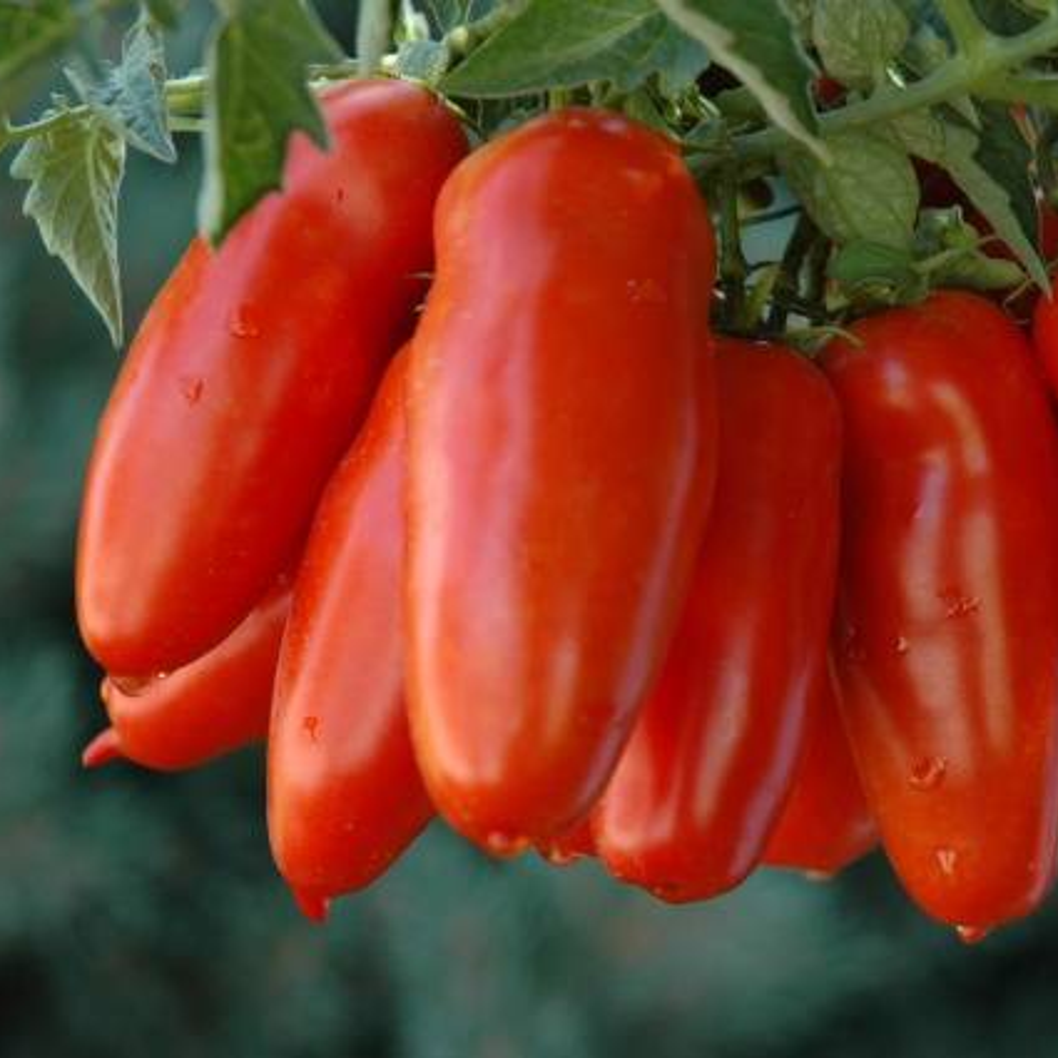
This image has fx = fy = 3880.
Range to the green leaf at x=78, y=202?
About 25.9 inches

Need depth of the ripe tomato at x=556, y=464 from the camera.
About 22.2 inches

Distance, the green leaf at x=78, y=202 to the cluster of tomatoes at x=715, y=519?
About 5.0 inches

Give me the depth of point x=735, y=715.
About 24.1 inches

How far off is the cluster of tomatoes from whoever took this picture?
About 24.3 inches

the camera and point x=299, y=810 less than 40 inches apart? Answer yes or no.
Yes

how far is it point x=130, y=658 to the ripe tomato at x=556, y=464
About 3.5 inches

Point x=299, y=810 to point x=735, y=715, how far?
About 2.7 inches

